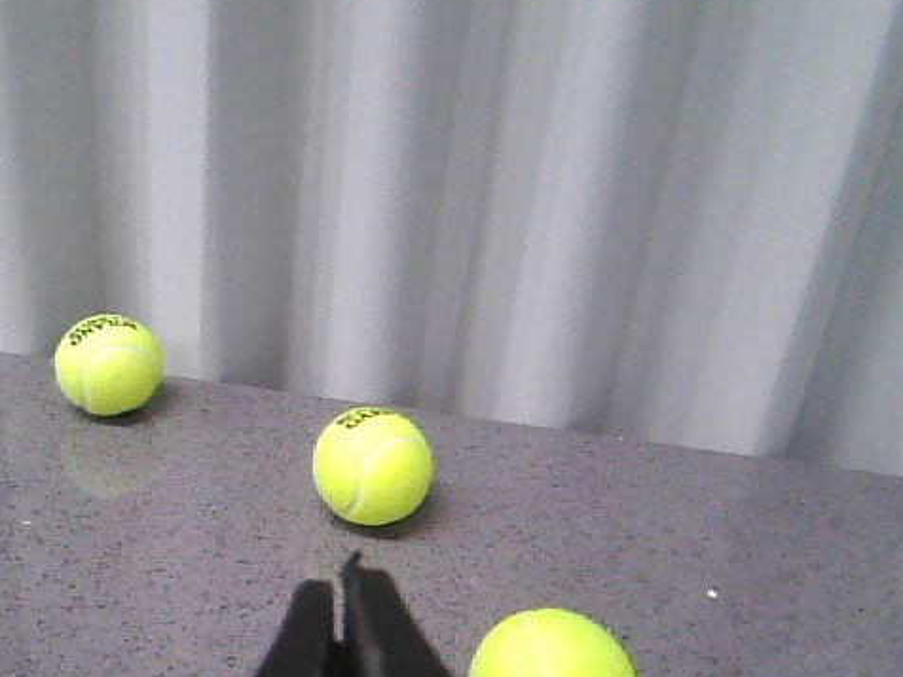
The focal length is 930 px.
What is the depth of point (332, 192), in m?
0.643
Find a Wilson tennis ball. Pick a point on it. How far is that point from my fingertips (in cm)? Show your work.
Where the fingertips would meet: pixel (351, 645), depth ~ 11.7 cm
Wilson tennis ball: pixel (109, 355), depth ~ 59.0 cm
Ahead = object depth - fingertip depth = 59.0 - 11.7 = 47.3 cm
Right of the fingertips ~ -14.1 cm
Down from the fingertips ~ -5.4 cm
Straight-line distance = sqrt(ahead**2 + right**2 + down**2) = sqrt(47.3**2 + (-14.1)**2 + (-5.4)**2) = 49.7 cm
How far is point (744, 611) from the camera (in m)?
0.491
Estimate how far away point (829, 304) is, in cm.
61.8
